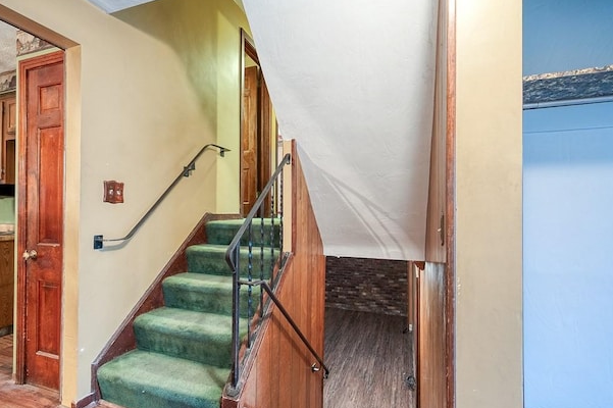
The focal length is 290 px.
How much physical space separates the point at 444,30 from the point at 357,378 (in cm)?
438

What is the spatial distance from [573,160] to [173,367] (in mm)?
2169

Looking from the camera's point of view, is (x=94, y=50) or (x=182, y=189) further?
(x=182, y=189)

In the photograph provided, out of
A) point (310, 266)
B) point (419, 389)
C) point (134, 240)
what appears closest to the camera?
point (134, 240)

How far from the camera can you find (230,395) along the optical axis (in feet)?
4.50

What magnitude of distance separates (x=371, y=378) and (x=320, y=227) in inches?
116

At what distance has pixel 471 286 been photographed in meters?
0.80

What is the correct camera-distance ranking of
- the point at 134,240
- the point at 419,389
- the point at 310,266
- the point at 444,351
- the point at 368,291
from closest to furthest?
the point at 444,351, the point at 134,240, the point at 310,266, the point at 419,389, the point at 368,291

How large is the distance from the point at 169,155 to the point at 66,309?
1260mm

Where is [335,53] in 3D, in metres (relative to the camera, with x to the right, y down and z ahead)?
(0.15, -0.78, 1.51)

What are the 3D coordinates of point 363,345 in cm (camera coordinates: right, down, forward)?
(102, 253, 518)

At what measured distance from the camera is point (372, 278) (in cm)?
688

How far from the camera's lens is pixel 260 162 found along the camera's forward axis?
13.9ft

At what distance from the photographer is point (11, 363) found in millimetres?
2194

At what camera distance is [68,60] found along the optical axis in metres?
1.66

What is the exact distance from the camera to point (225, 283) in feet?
7.04

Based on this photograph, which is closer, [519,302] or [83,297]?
[519,302]

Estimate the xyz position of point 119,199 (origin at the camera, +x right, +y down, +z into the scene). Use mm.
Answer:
(-1226, -29, 1886)

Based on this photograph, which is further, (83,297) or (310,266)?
(310,266)

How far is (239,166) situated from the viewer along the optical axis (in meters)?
3.41

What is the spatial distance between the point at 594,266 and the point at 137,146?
2495mm

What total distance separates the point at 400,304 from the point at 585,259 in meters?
6.12

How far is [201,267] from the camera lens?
2427 mm
